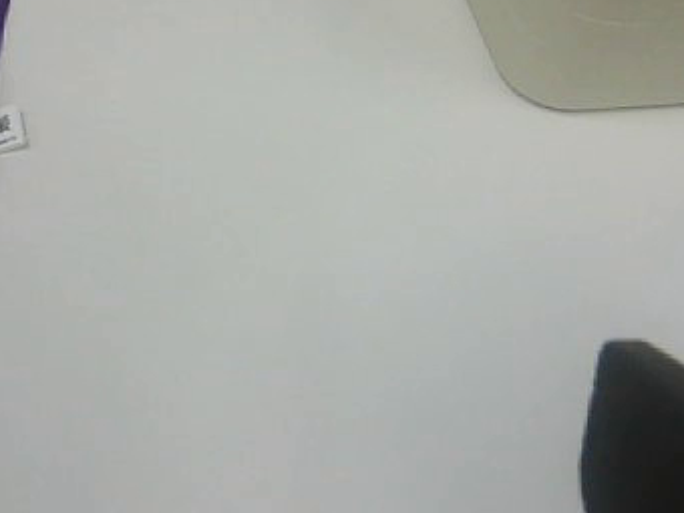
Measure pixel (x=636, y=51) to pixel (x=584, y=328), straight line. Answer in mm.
131 millimeters
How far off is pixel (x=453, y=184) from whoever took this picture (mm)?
458 millimeters
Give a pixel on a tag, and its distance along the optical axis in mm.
(x=5, y=131), 437 millimeters
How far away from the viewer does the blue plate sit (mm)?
blue plate not visible
